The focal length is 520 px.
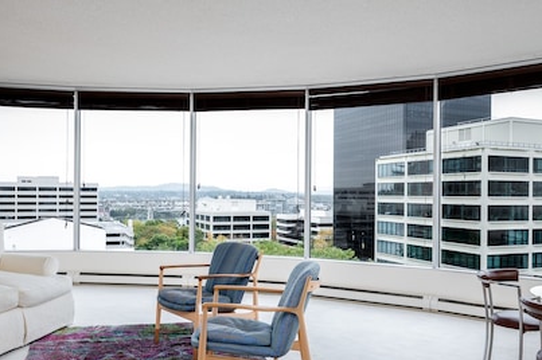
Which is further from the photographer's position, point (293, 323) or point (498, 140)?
point (498, 140)

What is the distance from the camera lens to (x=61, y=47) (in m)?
5.35

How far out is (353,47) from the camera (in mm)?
5251

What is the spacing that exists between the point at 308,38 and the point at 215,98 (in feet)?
8.55

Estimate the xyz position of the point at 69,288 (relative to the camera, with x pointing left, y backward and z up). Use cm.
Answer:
(197, -503, -106)

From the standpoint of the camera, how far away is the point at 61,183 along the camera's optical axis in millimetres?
7274

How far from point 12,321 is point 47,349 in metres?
0.36

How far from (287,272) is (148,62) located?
312 cm

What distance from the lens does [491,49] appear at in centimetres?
523

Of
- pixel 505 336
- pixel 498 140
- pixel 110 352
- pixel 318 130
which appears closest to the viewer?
pixel 110 352

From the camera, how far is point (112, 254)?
23.5 feet

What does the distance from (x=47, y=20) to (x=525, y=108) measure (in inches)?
192

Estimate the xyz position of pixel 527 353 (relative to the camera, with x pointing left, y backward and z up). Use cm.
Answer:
(-217, -437, -148)

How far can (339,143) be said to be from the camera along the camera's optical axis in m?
6.85

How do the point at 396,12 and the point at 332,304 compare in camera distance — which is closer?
the point at 396,12

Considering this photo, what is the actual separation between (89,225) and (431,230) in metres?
4.61

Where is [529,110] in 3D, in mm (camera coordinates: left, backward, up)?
(-2791, -5681, 745)

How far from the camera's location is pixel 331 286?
658 cm

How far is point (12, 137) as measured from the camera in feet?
23.6

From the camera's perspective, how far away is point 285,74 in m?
6.36

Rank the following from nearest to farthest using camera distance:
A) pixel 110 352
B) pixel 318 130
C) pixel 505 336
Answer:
pixel 110 352, pixel 505 336, pixel 318 130

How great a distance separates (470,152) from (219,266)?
10.6ft

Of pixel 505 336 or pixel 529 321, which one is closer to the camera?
pixel 529 321
